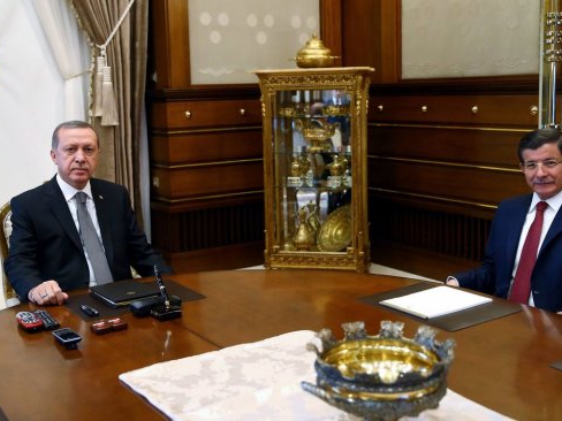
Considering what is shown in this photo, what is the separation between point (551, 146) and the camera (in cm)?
232

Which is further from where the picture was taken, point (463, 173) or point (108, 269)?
point (463, 173)

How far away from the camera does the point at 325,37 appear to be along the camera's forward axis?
5.36 meters

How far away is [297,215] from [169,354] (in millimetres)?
3092

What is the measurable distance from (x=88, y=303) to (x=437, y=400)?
1292 millimetres

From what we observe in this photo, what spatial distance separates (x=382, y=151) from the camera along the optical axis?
16.8 feet

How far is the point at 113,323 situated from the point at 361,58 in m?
3.80

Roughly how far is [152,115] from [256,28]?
0.93 metres

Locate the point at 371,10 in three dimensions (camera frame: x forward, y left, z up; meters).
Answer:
(5.11, -0.61, 1.36)

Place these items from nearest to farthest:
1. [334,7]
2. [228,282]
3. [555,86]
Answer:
[228,282]
[555,86]
[334,7]

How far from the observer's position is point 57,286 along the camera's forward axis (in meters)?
2.11

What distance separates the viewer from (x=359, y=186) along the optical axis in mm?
4549

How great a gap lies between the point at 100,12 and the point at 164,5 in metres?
0.40

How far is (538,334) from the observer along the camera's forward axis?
1.72 meters

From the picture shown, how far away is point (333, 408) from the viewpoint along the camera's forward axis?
1350 mm

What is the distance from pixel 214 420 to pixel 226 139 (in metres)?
3.85

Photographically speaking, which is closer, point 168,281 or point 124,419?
point 124,419

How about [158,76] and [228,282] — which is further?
[158,76]

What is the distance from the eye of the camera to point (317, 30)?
5367 mm

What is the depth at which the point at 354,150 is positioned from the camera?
177 inches

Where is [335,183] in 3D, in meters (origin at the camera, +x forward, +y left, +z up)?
(4.64, -0.34, 0.17)

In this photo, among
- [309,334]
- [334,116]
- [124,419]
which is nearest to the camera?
[124,419]

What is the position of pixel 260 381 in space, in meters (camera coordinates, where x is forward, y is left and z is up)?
(1.49, 0.04, -0.34)
